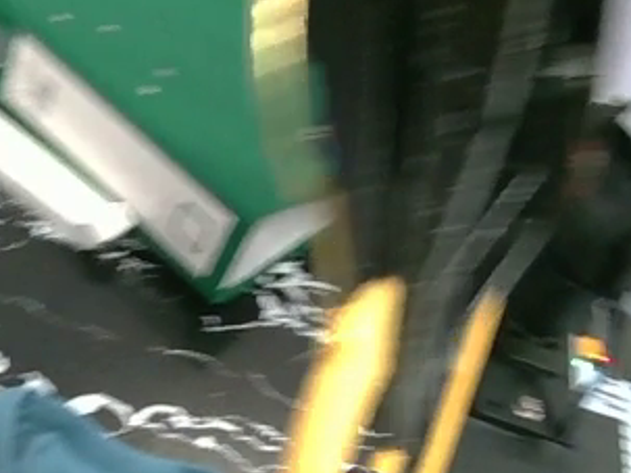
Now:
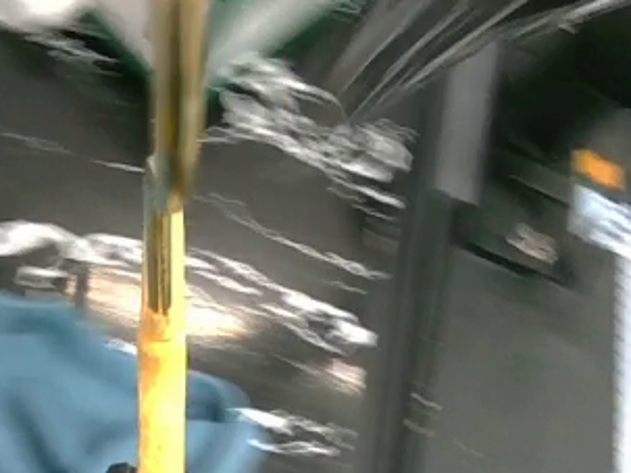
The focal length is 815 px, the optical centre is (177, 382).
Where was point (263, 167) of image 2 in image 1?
[283, 350]
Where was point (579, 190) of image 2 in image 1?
[574, 365]
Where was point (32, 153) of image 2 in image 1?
[91, 339]
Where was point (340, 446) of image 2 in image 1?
out of view
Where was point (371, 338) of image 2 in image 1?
out of view
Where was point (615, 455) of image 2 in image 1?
out of view
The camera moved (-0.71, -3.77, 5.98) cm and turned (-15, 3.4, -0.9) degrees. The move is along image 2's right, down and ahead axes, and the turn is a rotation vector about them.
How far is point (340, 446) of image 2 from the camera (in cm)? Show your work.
Match in image 1: out of view, so can't triangulate
Depth ~ 38.3 cm
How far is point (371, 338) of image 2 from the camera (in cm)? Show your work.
Match in image 1: out of view, so can't triangulate
Depth ~ 40.7 cm
